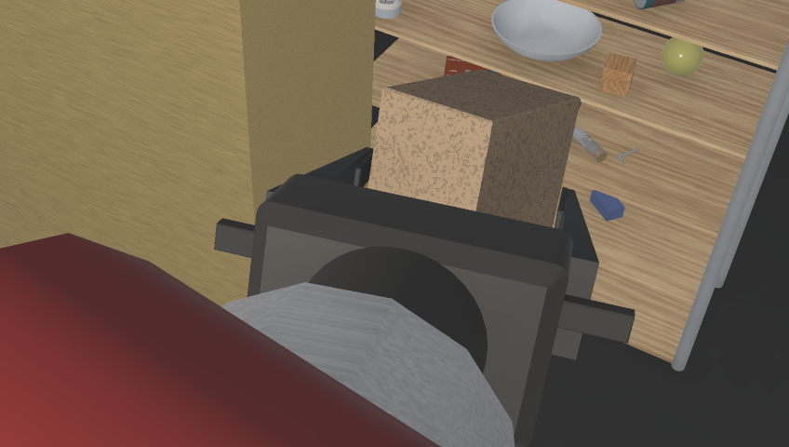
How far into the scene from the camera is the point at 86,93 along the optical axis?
130.0cm

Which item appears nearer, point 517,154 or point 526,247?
point 526,247

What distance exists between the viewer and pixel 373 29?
4.587ft

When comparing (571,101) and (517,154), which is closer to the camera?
(517,154)

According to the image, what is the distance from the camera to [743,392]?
1.554m

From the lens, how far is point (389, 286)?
23.2 cm

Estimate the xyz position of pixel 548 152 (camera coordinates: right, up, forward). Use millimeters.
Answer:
(61, 28, 408)

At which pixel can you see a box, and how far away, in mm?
(475, 144), 364 mm

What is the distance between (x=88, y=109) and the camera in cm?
131.8

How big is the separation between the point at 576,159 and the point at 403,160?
115.1 cm

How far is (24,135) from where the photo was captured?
1.430 meters

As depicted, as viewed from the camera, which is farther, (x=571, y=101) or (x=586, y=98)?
(x=586, y=98)

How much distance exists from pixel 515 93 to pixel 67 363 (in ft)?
0.981

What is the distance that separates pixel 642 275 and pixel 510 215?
1.178m

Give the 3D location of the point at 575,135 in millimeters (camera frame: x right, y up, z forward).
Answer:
(270, 131, 1524)

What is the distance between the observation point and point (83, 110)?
132.5 centimetres

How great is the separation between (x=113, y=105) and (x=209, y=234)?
206 millimetres

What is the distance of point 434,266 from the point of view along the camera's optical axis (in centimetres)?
25.1
